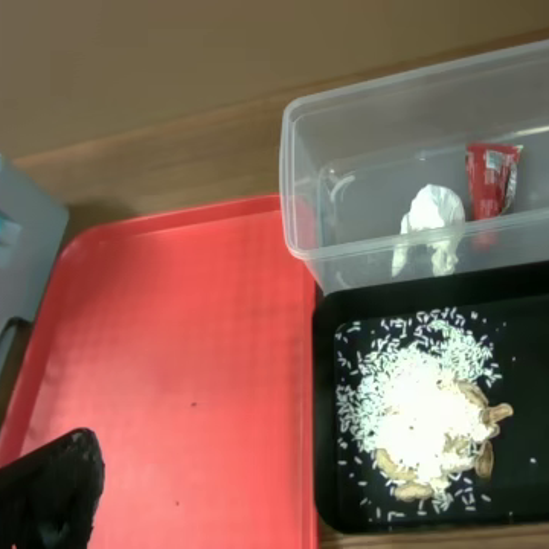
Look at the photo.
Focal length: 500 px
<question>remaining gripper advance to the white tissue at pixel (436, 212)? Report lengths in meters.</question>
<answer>0.343 m.</answer>
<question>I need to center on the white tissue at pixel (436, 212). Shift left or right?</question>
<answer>Right.</answer>
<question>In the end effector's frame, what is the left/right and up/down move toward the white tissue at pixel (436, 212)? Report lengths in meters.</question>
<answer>0.083 m to the right, then 0.060 m down.</answer>
